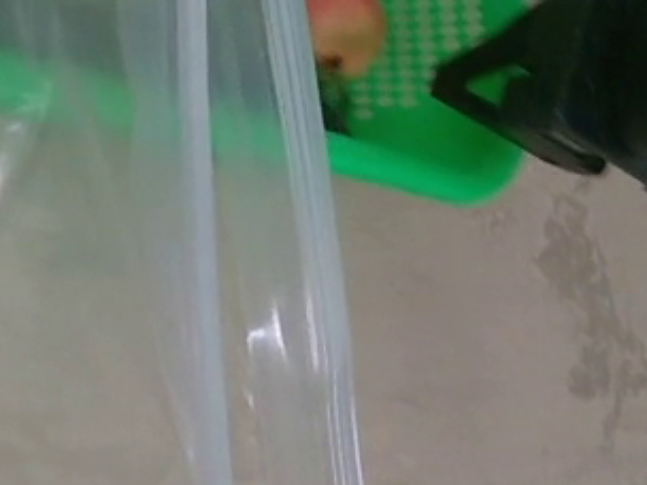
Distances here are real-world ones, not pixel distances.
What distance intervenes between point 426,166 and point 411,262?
0.137 m

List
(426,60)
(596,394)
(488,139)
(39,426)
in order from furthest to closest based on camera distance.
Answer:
(596,394)
(426,60)
(488,139)
(39,426)

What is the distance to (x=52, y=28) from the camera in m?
0.325

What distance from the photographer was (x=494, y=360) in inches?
20.38

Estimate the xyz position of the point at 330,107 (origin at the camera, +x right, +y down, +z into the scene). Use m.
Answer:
(0.003, -0.064, 0.405)

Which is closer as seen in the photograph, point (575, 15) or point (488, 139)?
point (575, 15)

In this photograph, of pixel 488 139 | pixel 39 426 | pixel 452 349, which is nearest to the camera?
pixel 39 426

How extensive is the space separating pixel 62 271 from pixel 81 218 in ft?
0.079

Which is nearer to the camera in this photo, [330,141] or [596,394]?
[330,141]

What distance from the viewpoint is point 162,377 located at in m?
0.338

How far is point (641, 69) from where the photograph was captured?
0.994 ft

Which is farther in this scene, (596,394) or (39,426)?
(596,394)

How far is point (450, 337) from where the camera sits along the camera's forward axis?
1.606 feet

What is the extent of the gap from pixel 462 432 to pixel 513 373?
0.067 m

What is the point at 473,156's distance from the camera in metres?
0.364

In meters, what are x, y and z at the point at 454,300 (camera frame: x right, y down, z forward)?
(0.075, 0.035, 0.498)

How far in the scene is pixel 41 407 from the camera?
296mm

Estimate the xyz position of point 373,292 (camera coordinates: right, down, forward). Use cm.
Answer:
(2.6, 2.7, 44.8)

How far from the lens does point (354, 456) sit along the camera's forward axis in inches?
16.11

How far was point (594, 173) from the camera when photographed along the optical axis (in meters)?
0.348

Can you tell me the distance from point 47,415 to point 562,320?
0.390 m

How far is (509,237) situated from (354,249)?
0.153 m

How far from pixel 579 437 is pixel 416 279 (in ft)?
0.624
